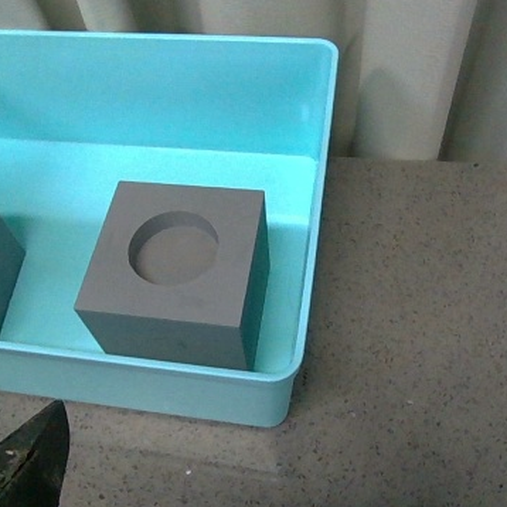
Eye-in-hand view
my fingertips and the box near (x=48, y=119): how far apart? Reply in plain English.
Answer:
The box near (x=48, y=119) is located 42.2 cm from the end effector's fingertips.
